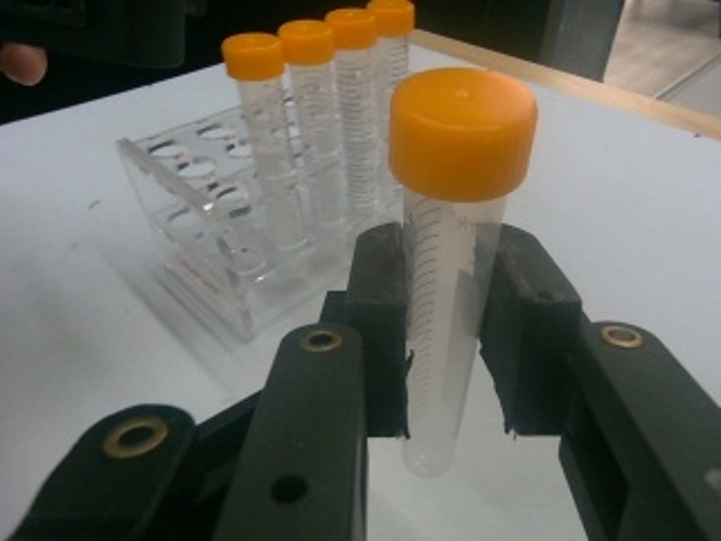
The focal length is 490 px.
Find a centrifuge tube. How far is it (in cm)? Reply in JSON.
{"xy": [253, 55], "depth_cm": 16.9}
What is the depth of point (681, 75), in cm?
237.8
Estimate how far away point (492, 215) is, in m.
0.071
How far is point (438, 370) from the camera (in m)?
0.095
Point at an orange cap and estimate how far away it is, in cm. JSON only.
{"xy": [463, 107], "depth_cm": 5.9}
